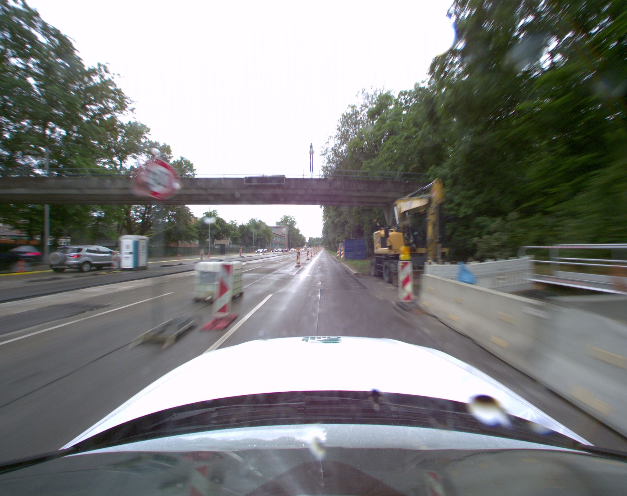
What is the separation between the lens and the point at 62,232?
2480 cm

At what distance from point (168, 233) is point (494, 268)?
4431 cm

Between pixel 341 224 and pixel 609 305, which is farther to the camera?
pixel 341 224

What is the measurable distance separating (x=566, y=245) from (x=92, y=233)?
127 feet

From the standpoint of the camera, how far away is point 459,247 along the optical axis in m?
13.3

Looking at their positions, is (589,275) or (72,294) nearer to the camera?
(589,275)

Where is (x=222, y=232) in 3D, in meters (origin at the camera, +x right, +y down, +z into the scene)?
(-23.15, -4.00, 60.78)

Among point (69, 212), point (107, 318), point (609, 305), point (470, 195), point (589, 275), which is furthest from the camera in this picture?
point (69, 212)

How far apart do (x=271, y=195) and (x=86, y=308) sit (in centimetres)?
1057

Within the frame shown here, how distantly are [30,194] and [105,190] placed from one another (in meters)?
4.83

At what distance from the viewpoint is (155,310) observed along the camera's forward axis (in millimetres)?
6069

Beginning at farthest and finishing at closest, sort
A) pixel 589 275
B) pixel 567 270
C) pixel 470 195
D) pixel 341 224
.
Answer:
pixel 341 224
pixel 470 195
pixel 567 270
pixel 589 275

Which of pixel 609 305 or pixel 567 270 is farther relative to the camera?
pixel 567 270

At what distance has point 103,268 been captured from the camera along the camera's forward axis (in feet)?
50.5

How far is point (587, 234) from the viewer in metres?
6.86

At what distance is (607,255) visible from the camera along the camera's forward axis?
6.86 m

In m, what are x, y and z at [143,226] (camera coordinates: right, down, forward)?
(-25.11, -3.11, 35.73)

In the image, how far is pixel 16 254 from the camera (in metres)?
14.0

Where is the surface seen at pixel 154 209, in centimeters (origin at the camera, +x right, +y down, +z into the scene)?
(-2820, -677, 4268)

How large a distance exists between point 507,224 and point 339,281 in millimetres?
8166

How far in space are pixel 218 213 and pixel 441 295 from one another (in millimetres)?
62194

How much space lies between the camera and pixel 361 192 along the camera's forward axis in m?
14.6

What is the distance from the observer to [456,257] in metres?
14.1
